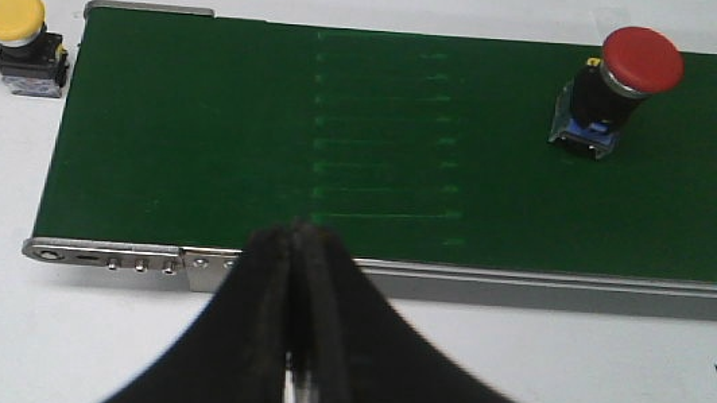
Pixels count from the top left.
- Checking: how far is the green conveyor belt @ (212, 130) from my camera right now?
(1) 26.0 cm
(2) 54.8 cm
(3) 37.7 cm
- 3
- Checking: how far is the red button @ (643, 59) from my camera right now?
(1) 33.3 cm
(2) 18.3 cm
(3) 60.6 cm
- 1
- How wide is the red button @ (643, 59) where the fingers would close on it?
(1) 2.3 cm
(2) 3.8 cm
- 2
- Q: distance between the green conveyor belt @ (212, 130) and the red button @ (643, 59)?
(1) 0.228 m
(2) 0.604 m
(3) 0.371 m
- 1
